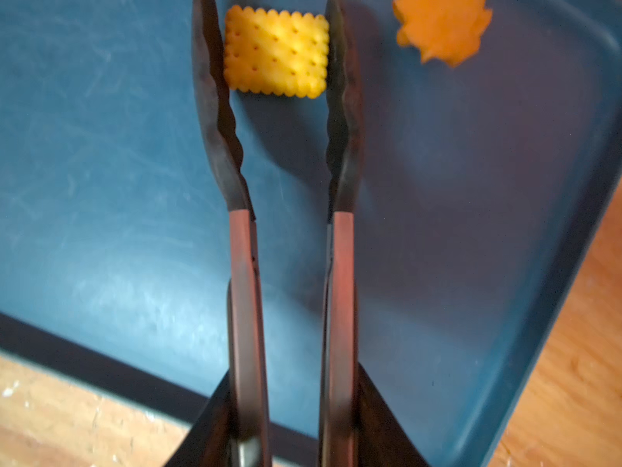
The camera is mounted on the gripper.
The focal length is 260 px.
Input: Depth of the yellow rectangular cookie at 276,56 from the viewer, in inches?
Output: 4.3 inches
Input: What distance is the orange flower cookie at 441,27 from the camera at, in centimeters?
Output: 12.1 centimeters
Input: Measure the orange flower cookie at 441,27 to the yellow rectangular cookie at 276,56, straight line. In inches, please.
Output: 3.0 inches
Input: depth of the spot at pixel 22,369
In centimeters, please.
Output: 12.8 centimeters
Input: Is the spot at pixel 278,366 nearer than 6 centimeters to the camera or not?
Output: no
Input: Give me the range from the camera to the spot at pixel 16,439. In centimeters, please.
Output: 13.0 centimeters
